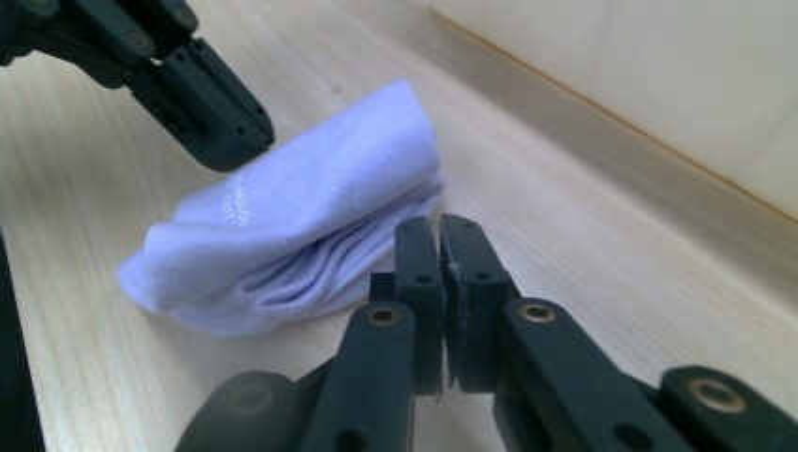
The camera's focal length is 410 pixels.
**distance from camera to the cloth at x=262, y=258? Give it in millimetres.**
112

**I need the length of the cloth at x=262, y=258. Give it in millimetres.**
88

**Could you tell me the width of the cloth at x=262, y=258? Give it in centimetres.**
5.1

